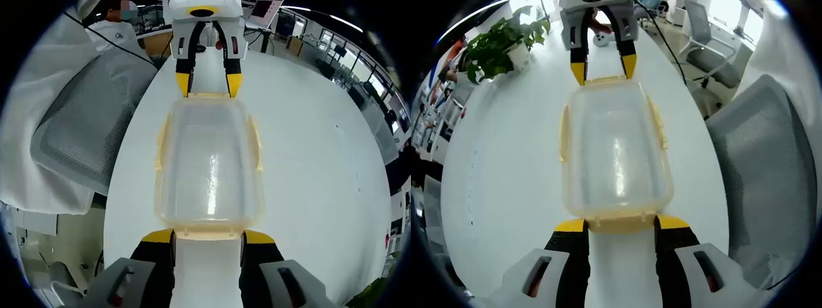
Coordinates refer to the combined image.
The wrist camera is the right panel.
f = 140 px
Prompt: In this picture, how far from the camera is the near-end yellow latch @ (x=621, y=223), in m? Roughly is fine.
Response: 0.11 metres

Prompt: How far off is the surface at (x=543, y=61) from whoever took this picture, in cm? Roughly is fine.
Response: 35 centimetres

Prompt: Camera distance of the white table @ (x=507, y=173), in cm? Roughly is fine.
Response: 20 centimetres

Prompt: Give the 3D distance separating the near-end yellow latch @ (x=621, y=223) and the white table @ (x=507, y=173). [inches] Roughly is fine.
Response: 10 inches

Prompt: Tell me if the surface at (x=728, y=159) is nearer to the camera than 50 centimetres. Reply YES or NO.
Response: YES

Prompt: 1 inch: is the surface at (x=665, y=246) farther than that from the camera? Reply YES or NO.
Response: YES

